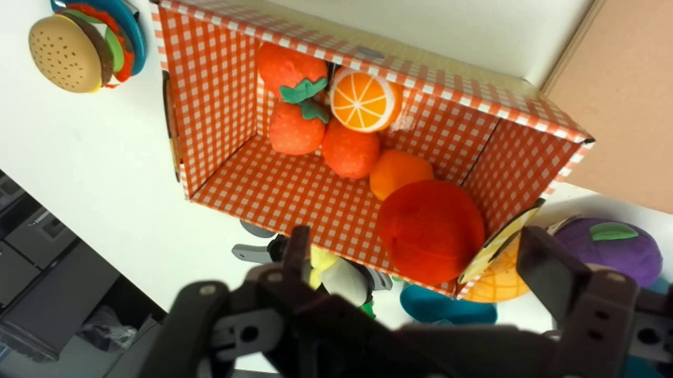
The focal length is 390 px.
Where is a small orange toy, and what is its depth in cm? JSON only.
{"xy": [402, 170], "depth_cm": 33.2}
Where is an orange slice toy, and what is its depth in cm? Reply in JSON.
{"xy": [363, 100], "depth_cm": 29.2}
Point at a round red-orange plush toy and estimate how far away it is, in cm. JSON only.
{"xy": [431, 230], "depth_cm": 27.0}
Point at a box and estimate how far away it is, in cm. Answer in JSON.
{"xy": [210, 100], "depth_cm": 31.4}
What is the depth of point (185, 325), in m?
0.10
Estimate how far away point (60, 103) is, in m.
0.48
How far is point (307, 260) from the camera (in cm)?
14.1
